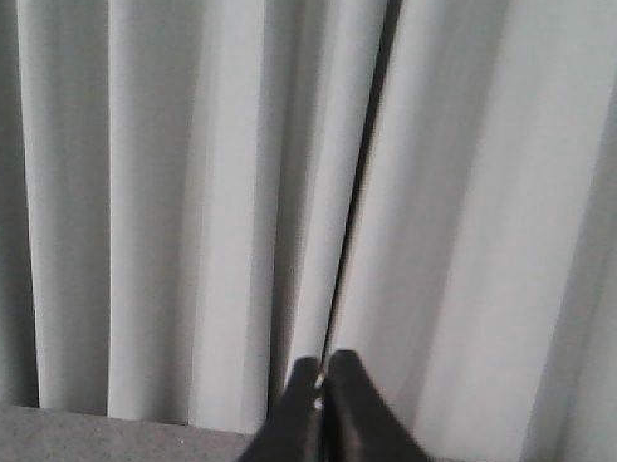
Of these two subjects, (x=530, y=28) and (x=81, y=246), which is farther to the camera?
(x=81, y=246)

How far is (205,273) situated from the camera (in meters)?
0.684

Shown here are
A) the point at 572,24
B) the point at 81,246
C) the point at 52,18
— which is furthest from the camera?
the point at 81,246

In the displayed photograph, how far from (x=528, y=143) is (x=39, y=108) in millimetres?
492

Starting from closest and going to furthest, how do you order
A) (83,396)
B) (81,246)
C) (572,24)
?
(572,24)
(81,246)
(83,396)

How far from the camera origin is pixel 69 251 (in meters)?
0.706

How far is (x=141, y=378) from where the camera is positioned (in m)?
0.727

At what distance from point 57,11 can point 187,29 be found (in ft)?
0.413

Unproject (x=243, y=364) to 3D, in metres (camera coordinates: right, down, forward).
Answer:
(-0.073, 0.150, 0.695)

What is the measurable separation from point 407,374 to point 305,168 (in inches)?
10.68

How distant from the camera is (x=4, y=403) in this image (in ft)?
2.470

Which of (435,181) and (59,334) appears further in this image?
(59,334)

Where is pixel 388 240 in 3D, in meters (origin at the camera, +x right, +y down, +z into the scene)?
(0.084, 0.010, 0.640)

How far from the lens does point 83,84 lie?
0.648 metres

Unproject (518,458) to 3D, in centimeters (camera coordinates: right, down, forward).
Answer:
(23.5, 25.5, 69.1)

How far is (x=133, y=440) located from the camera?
700 millimetres

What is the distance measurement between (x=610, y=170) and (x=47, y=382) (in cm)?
66.5

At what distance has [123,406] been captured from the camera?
736mm

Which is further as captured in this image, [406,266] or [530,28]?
[406,266]

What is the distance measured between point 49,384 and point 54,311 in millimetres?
96

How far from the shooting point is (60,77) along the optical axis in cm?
63.7

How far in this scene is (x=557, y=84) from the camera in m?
0.580

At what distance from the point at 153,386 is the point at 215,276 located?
16.7 cm
